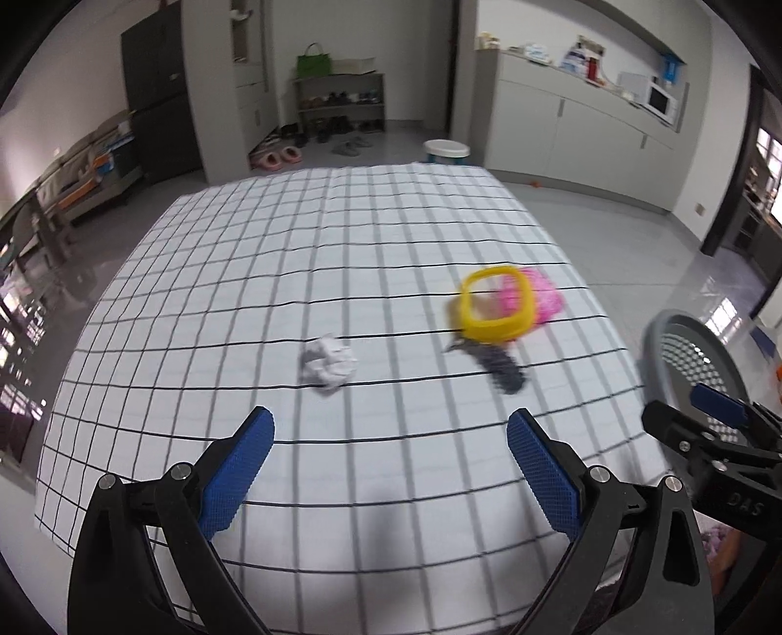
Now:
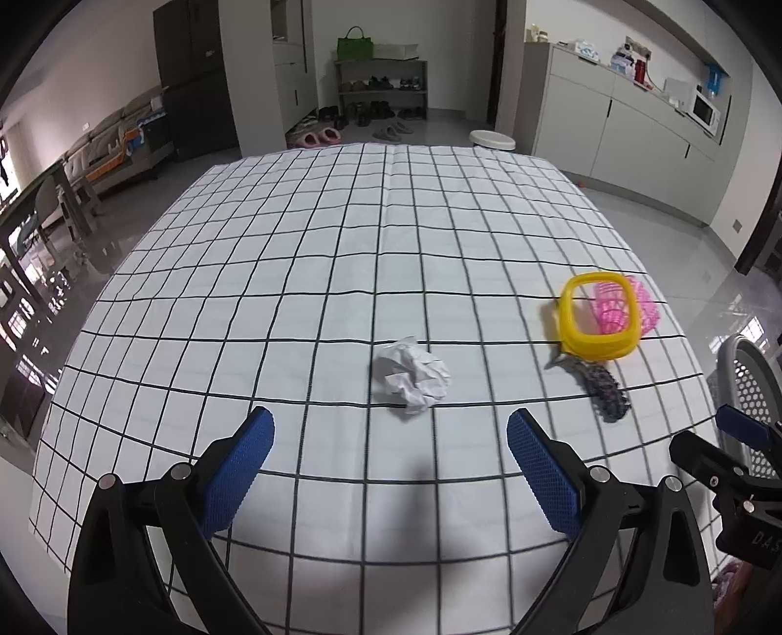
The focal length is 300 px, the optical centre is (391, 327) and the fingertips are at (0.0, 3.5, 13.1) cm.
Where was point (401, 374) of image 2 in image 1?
[317, 360]
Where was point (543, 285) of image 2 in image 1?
[451, 283]
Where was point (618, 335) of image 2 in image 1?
[510, 319]
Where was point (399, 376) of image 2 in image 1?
[316, 361]
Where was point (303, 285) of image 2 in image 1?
[253, 300]
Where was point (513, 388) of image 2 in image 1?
[415, 368]
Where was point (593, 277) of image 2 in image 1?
[490, 272]
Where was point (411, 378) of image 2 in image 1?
[324, 362]
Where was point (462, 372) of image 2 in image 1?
[372, 358]
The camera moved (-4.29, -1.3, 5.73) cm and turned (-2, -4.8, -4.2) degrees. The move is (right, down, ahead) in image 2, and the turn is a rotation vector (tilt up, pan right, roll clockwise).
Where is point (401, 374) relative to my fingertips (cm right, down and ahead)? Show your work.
Match in image 1: (317, 360)
Lens distortion: small
Corrected for the turn = (317, 360) rotated by (2, 4.8, 4.2) degrees = (342, 344)
Parallax in x = 342 - 401 = -59 px
Pixels from centre = 342 - 391 = -49 px
Depth = (focal length * move right - pixels from centre * move ahead) / parallax = (300 * (-4.29) - (-49) * 5.73) / (-59) = (-1287 - (-280.77)) / (-59) = -1006.23 / (-59) = 17.1 cm
Right of the camera = (x - centre x) * depth / focal length = (401 - 391) * 17.1 / 300 = 0.6 cm
Down from the camera = (y - centre y) * depth / focal length = (374 - 327) * 17.1 / 300 = 2.7 cm
Offset = (right, down, depth) - fingertips = (0.6, 2.7, 17.1) - (0.0, 3.5, 13.1) = (0.6, -0.8, 4.0) cm
Between the fingers? no
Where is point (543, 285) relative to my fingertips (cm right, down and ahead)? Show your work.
Match in image 1: (451, 283)
Lens distortion: too large to triangulate
Depth ~ 24.4 cm
Right of the camera ~ 13.7 cm
Down from the camera ~ -3.8 cm
Offset = (right, down, depth) - fingertips = (13.7, -3.8, 24.4) - (0.0, 3.5, 13.1) = (13.7, -7.3, 11.3) cm
Between the fingers? no
